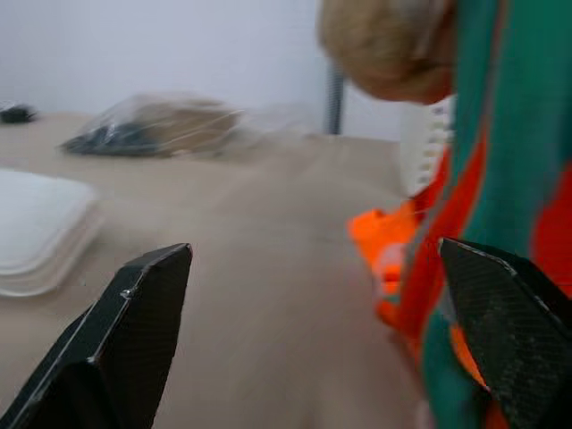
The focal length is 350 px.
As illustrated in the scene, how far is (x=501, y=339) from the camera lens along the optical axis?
0.240ft

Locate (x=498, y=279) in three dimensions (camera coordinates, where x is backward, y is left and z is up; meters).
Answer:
(-0.075, -0.046, -0.014)

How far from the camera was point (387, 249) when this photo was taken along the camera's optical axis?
226mm

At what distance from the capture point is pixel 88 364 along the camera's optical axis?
0.183 ft

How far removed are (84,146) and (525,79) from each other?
1.730 ft

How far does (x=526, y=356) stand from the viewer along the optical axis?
66 millimetres

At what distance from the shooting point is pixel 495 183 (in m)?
0.10

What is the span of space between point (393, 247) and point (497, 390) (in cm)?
15.3

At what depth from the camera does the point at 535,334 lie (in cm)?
6.4

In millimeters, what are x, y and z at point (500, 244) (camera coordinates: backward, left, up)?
(-100, -63, -9)

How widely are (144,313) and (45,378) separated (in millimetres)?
19

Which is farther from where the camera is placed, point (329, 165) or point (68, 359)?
point (329, 165)

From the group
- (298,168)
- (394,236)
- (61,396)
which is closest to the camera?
(61,396)

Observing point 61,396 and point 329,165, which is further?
point 329,165

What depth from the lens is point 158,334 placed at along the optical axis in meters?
0.07

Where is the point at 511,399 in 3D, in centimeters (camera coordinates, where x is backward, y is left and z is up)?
(-6.9, -4.6, -3.7)

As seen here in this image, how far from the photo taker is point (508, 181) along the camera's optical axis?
9.7cm

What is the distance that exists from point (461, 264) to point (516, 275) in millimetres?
20

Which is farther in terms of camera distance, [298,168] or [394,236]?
[298,168]

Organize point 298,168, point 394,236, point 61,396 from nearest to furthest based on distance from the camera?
point 61,396, point 394,236, point 298,168

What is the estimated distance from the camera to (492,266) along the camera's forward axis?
0.08 meters
